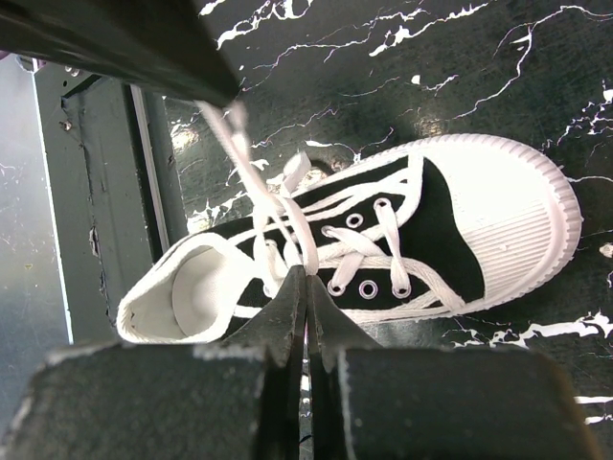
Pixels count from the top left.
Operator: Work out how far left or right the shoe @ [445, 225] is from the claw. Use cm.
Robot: I'd say 7 cm right.
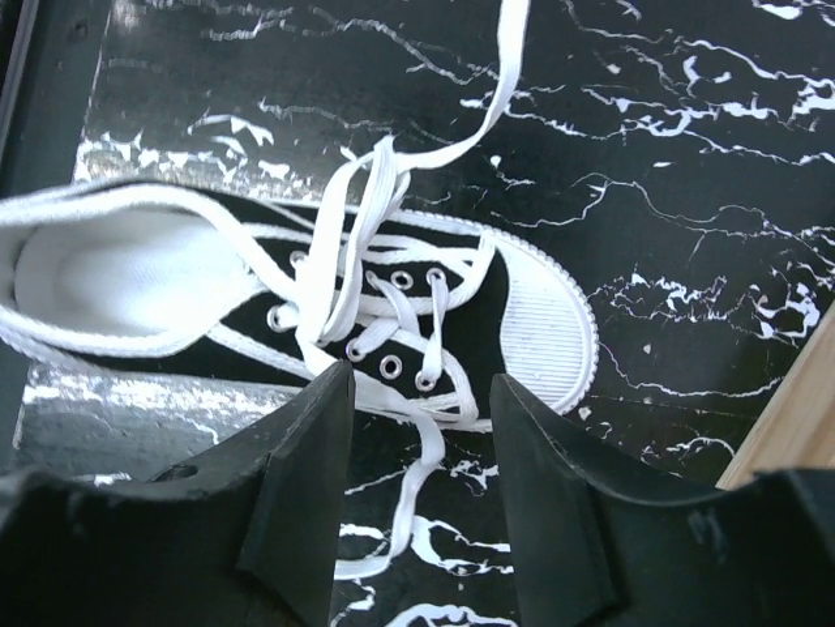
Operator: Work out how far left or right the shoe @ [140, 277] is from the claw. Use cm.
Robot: I'd say 11 cm left.
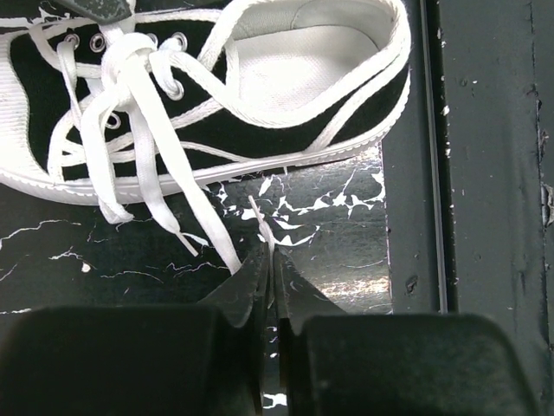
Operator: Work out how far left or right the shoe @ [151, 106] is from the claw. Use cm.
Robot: I'd say 5 cm left.
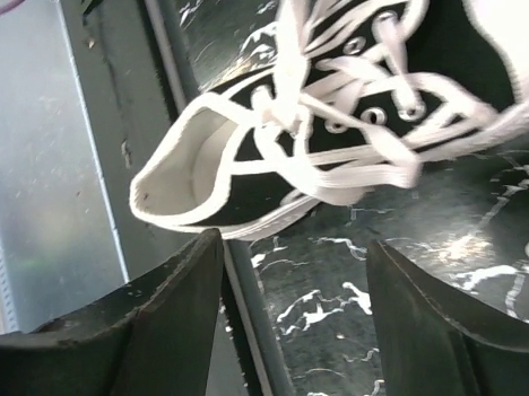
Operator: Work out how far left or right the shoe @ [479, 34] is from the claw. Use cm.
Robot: I'd say 7 cm right.
